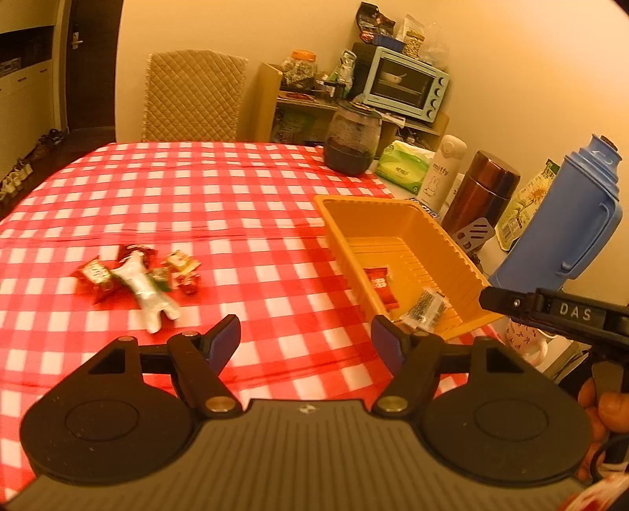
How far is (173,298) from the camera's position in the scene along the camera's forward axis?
1.044 ft

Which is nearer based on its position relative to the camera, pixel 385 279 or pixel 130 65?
pixel 385 279

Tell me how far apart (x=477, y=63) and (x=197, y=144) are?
128.8 centimetres

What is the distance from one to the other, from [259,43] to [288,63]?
0.199 m

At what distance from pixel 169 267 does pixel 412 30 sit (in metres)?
1.573

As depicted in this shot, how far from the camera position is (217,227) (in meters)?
0.433

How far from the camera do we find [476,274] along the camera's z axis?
38.6 cm

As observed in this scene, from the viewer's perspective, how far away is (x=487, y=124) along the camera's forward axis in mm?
1045

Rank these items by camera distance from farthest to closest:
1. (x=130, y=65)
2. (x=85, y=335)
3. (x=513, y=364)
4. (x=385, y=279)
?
(x=130, y=65), (x=385, y=279), (x=85, y=335), (x=513, y=364)

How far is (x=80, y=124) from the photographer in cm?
220.3

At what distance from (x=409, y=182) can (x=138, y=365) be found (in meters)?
0.737

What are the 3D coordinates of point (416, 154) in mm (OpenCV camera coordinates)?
(285, -243, 694)

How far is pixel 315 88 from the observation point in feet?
3.823

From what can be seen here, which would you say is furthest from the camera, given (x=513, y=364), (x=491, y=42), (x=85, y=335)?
(x=491, y=42)

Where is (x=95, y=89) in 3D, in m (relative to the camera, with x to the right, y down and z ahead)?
(-2.099, -1.580, 2.036)

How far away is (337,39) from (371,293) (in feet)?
4.738

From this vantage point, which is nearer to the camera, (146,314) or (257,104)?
(146,314)

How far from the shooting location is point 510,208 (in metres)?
0.650

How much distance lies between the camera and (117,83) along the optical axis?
3.415ft

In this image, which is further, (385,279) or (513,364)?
(385,279)

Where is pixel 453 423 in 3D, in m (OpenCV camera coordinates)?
(0.031, 0.038, 0.049)

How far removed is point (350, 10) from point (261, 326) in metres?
1.568

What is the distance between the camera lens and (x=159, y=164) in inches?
21.54
